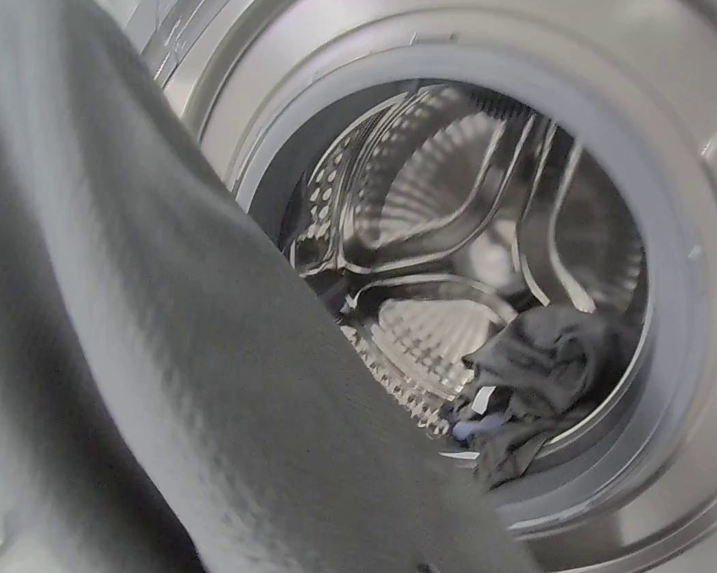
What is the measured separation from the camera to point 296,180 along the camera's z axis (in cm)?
27.1

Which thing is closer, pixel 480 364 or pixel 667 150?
pixel 667 150

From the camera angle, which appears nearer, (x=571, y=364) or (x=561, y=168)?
(x=571, y=364)

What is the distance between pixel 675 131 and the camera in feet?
0.40

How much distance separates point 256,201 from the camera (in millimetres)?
255

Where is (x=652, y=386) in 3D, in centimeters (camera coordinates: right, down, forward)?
(15.0, 4.4, 14.2)

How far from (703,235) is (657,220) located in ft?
0.08

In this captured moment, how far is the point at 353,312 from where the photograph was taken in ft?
1.98

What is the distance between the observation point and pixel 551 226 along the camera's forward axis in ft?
1.31

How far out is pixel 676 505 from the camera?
0.14 metres

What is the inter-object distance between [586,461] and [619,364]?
0.291ft

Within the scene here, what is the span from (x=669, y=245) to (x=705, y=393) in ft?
0.26

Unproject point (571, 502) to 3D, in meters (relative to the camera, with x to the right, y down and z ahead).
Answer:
(0.141, 0.136, 0.180)

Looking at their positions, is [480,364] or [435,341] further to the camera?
[435,341]

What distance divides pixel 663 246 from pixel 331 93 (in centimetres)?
18.9

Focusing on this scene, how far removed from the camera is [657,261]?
13.3 cm

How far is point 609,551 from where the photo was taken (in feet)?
0.54

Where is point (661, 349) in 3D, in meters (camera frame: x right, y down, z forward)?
(0.148, 0.024, 0.137)

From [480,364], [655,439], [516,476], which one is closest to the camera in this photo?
[655,439]

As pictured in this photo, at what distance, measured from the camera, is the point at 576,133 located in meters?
0.14

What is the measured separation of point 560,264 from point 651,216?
0.966 feet

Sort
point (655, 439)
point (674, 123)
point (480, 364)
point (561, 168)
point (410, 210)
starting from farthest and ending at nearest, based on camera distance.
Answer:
point (410, 210) > point (561, 168) > point (480, 364) > point (655, 439) > point (674, 123)

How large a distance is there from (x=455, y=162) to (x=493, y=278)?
6.29 inches
